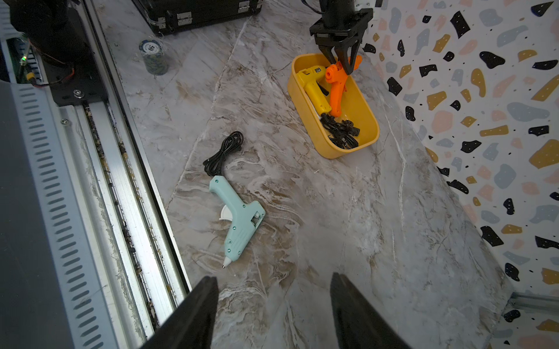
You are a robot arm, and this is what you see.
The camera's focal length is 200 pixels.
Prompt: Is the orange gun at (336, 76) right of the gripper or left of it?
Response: Right

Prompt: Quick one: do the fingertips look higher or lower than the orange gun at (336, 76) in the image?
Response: Lower

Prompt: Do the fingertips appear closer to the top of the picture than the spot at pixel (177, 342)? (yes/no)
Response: Yes

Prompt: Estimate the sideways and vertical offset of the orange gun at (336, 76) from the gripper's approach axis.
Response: Right by 126 millimeters, up by 73 millimeters

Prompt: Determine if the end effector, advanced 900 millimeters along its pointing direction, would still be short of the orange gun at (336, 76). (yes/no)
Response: No

